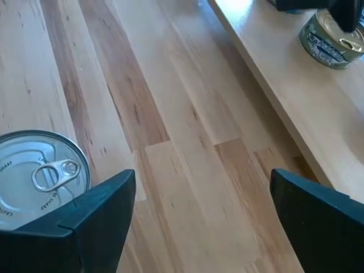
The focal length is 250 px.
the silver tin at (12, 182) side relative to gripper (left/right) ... Left
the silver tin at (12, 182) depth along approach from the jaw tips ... 5 cm
